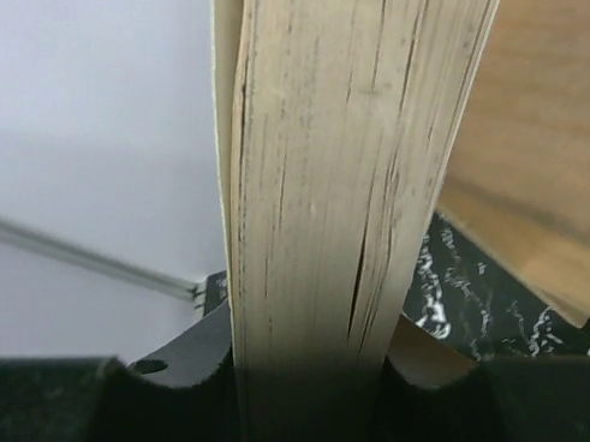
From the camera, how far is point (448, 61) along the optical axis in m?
0.061

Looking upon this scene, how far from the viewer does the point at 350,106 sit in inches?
2.49

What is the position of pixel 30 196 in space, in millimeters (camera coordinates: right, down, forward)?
(-409, -38, 738)

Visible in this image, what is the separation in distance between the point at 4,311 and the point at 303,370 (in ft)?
2.858

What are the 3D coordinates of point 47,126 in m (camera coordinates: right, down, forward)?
(-0.304, -0.116, 0.585)

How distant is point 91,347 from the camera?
2.906 ft

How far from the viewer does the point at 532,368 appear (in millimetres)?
33

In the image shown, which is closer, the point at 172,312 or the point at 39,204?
the point at 39,204

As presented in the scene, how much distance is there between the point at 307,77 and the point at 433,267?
65.3 cm

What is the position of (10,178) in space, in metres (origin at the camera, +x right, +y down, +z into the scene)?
(-0.412, -0.062, 0.692)

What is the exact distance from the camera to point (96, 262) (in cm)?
92.6

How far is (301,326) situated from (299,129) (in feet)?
0.105

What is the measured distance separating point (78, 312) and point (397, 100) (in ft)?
3.085

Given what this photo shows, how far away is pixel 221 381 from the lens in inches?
2.79

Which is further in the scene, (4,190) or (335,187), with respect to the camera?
(4,190)

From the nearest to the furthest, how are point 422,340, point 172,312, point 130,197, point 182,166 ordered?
point 422,340, point 182,166, point 130,197, point 172,312

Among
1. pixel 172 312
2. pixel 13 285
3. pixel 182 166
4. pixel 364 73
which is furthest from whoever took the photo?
pixel 172 312

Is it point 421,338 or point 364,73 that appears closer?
point 364,73

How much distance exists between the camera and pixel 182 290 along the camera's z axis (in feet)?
3.480

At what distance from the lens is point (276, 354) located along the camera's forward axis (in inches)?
3.09

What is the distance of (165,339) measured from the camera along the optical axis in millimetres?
1012

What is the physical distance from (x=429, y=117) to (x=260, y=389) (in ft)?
0.173

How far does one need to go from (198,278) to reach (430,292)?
0.560 m
